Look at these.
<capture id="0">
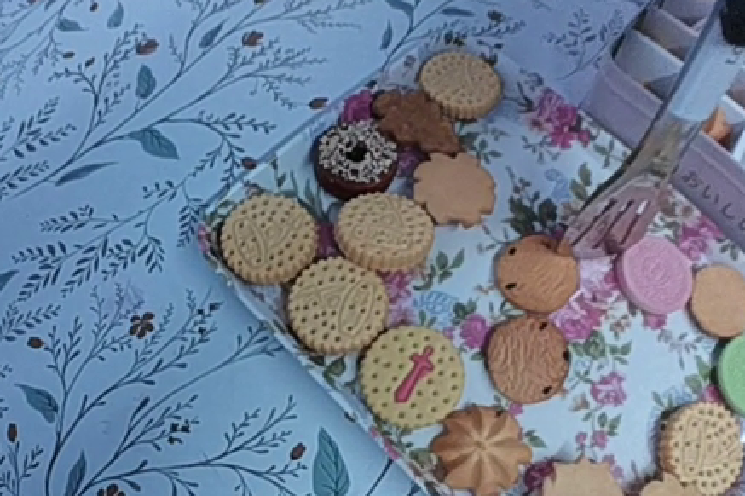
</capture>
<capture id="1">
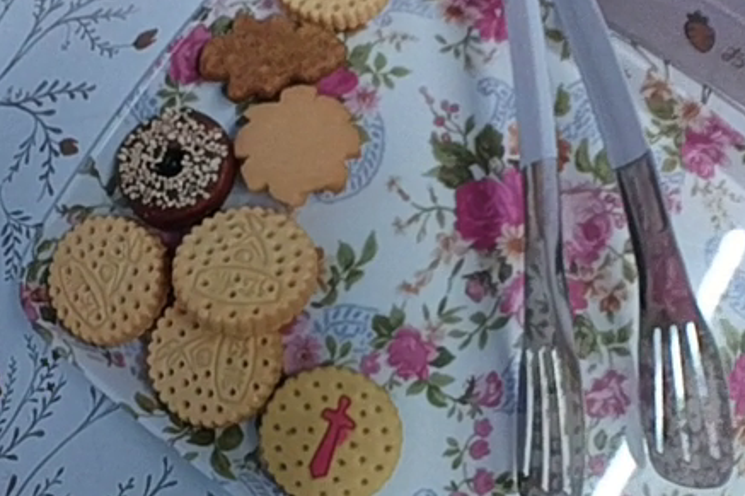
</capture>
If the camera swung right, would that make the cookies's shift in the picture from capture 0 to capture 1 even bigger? yes
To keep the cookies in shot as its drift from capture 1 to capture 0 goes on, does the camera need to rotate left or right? right
